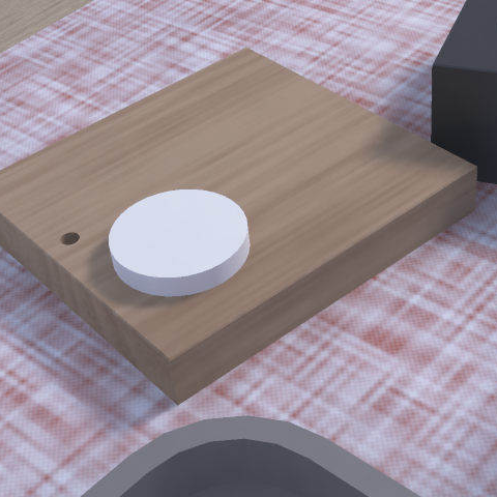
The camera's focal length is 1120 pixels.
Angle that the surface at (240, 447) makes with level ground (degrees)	90°
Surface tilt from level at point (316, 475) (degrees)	90°
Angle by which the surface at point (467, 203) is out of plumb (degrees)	0°
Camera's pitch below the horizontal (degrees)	39°
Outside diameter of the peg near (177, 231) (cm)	4 centimeters
